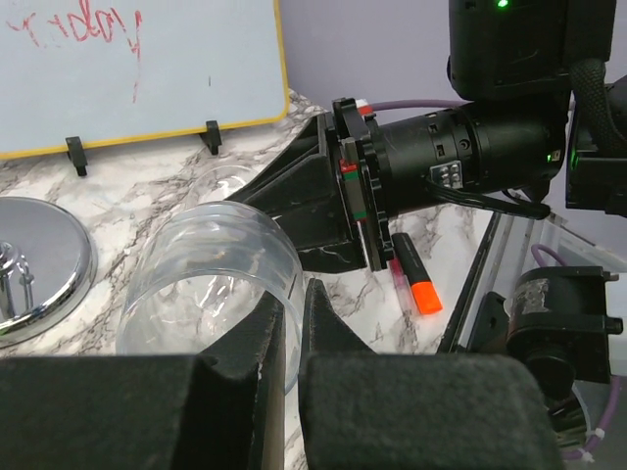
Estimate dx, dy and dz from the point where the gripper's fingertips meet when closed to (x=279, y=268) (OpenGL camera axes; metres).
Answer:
(-0.008, 0.007, -0.004)

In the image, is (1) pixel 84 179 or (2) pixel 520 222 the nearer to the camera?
(1) pixel 84 179

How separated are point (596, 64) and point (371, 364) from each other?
0.211 meters

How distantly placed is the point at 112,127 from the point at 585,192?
439 mm

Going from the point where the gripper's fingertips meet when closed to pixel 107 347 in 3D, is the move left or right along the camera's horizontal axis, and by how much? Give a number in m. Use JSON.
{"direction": "left", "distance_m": 0.170}

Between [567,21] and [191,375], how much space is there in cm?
21.4

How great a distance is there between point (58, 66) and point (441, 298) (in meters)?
0.474

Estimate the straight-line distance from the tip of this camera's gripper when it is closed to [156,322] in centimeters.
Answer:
6.1

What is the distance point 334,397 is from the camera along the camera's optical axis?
3.2 centimetres

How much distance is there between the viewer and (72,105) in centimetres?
39.6

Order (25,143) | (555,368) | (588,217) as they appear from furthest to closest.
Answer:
(588,217), (25,143), (555,368)

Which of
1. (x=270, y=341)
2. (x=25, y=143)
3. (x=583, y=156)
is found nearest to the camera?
(x=270, y=341)

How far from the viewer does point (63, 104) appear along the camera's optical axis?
39.2 cm

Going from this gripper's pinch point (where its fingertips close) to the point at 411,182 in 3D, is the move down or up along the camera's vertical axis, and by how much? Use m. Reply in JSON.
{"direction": "up", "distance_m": 0.051}

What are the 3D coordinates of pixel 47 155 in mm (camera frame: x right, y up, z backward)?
(-298, 94, -420)

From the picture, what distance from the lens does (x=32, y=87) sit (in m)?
0.376

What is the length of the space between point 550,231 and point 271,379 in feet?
1.982

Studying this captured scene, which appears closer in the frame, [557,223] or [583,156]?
[583,156]

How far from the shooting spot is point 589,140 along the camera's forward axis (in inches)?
7.29

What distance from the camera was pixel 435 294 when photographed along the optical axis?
422 millimetres

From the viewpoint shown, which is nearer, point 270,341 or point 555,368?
point 270,341

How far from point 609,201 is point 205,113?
41.8 cm

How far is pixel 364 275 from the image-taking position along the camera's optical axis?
432 mm

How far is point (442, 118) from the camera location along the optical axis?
0.219 meters

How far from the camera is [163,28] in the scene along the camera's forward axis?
0.421 metres

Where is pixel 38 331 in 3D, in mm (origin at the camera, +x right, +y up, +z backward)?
(-227, -75, -309)

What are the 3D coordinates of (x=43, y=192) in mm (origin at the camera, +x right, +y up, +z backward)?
(-282, 49, -392)
